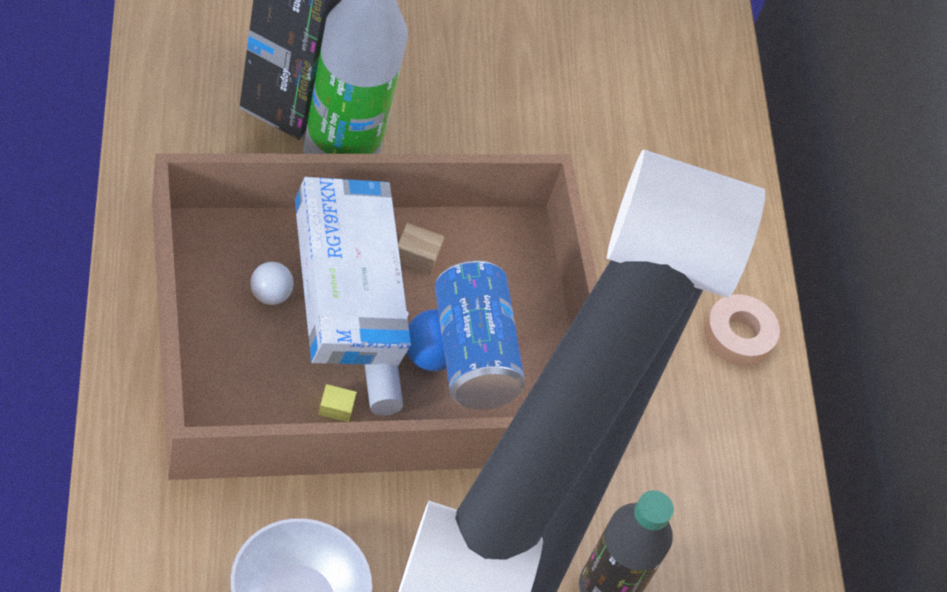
What is the distance between the camera and the point at 136,505? -> About 159 centimetres from the camera.
What is the distance between the camera and the box located at 351,272? -> About 168 centimetres from the camera.
What is the distance between the camera and the point at 514,300? -> About 178 centimetres from the camera.
What is the distance between the camera and the ball located at 271,283? -> About 170 centimetres from the camera.
What is the distance between the camera and the block located at 337,402? -> About 166 centimetres from the camera.
What is the distance between the camera and the point at 555,196? -> About 182 centimetres from the camera.
